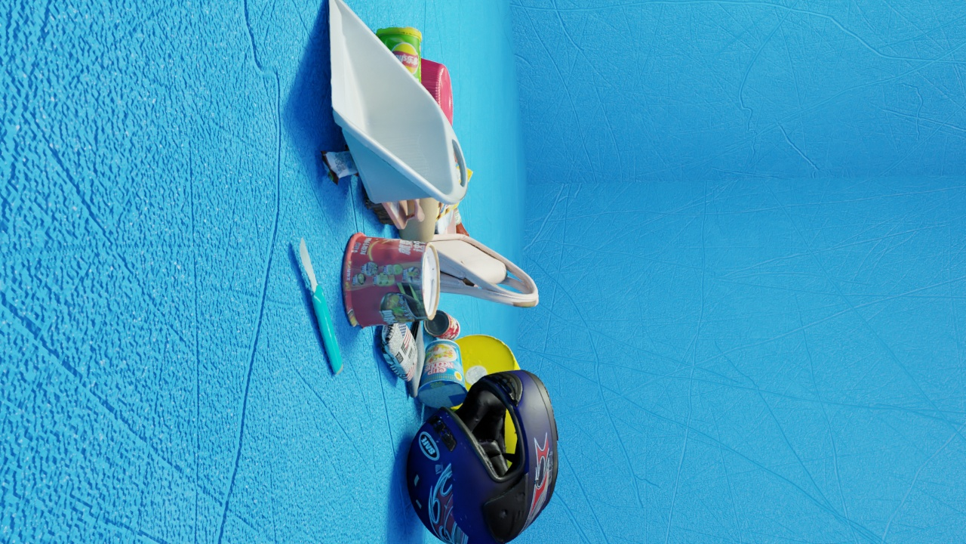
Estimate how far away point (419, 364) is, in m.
1.27
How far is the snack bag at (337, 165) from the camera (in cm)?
87.2
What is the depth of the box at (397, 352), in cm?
112.4
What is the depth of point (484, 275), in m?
1.20
